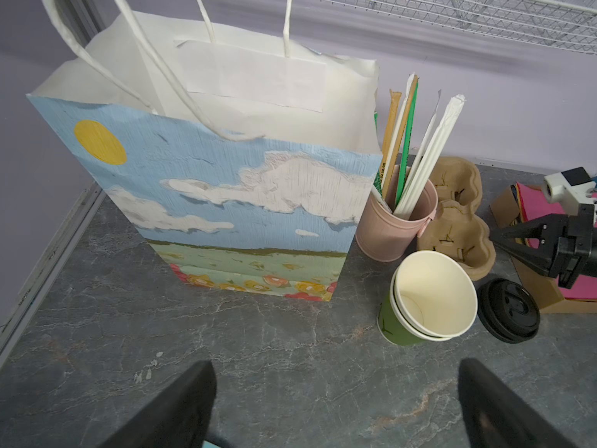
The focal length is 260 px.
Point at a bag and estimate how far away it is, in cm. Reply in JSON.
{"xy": [230, 95], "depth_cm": 25.8}
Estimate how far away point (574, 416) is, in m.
0.352
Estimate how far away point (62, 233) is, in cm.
42.3
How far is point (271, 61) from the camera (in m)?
0.231
